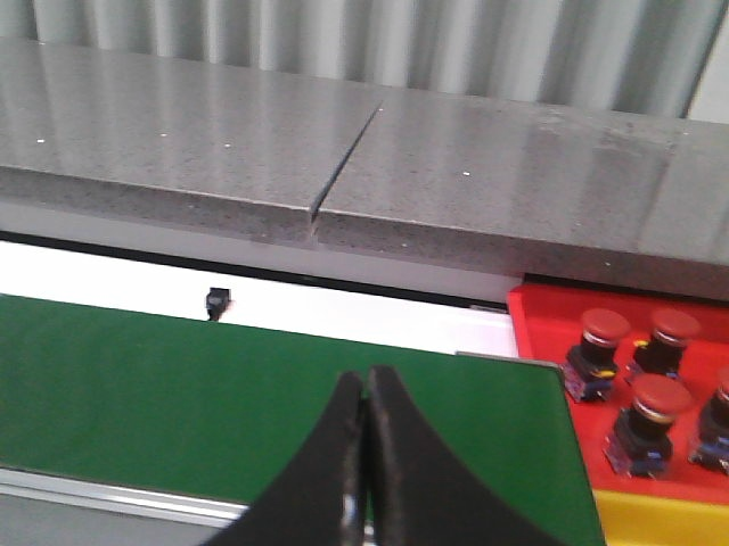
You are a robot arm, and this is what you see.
Estimate the camera's range to the surface at 460,87. I need it in inches. ~42.9 inches
Based on this photo, what's the distance between the surface at 657,123 and the surface at 535,383, in inches? ~31.8 inches
Guess how far the surface at 514,456 is from the lens. I need it in inches. ~13.2 inches
camera to the surface at 338,152 distance pls
I need it in inches. ~28.0 inches
The surface at 657,123 or the surface at 251,140: which one is nearer the camera? the surface at 251,140
